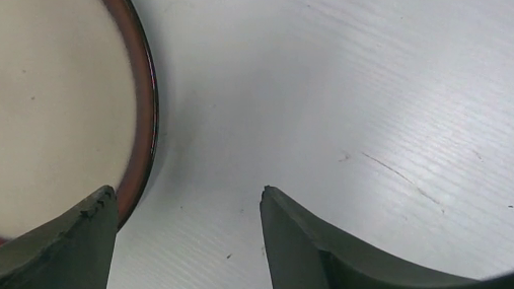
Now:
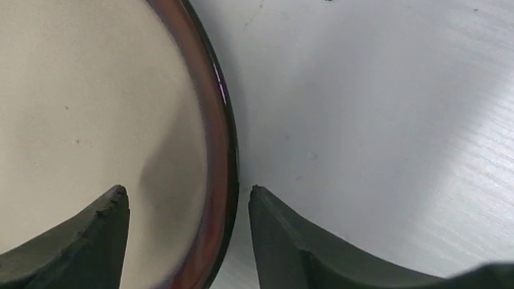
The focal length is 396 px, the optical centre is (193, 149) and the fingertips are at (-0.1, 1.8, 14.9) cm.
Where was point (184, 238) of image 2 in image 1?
[116, 173]
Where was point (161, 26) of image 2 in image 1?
[104, 9]
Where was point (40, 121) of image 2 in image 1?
out of view
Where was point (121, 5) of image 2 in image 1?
out of view
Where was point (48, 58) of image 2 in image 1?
[9, 31]
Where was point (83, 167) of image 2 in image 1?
[37, 121]
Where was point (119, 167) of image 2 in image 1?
[67, 119]
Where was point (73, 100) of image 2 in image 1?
[30, 66]
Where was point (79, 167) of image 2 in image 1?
[33, 121]
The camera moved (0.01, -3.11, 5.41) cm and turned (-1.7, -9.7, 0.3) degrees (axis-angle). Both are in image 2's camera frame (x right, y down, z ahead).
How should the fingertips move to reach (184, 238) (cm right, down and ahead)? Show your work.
In image 1: (116, 173)
Lens distortion: small
Without the rotation = (116, 173) rotated by (1.7, 9.7, -0.3) degrees = (184, 161)
Disparity in y = 161 − 238 = -77 px
Pixels from centre = 161 − 149 = 12 px
Depth = (focal length × move down − pixels from centre × move ahead) / disparity = (396 × (-3.11) − 12 × 5.41) / (-77) = (-1231.56 − 64.92) / (-77) = -1296.48 / (-77) = 16.8 cm
Right of the camera = (x − centre x) × depth / focal length = (184 − 193) × 16.8 / 396 = -0.4 cm
Down from the camera = (y − centre y) × depth / focal length = (238 − 149) × 16.8 / 396 = 3.8 cm
From the fingertips = (right, down, depth) − fingertips = (-0.4, 3.8, 16.8) − (-0.1, 1.8, 14.9) = (-0.3, 2.0, 1.9) cm
Is that point where the fingertips would close? no
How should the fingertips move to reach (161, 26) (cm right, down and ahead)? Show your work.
In image 1: (104, 9)
Lens distortion: small
Without the rotation = (104, 9) rotated by (1.7, 9.7, -0.3) degrees = (171, -1)
Disparity in y = -1 − 26 = -27 px
Pixels from centre = -1 − 149 = -150 px
Depth = (focal length × move down − pixels from centre × move ahead) / disparity = (396 × (-3.11) − (-150) × 5.41) / (-27) = (-1231.56 − (-811.5)) / (-27) = -420.06 / (-27) = 15.6 cm
Right of the camera = (x − centre x) × depth / focal length = (161 − 193) × 15.6 / 396 = -1.3 cm
Down from the camera = (y − centre y) × depth / focal length = (26 − 149) × 15.6 / 396 = -4.8 cm
From the fingertips = (right, down, depth) − fingertips = (-1.3, -4.8, 15.6) − (-0.1, 1.8, 14.9) = (-1.2, -6.6, 0.7) cm
Is that point where the fingertips would close? no
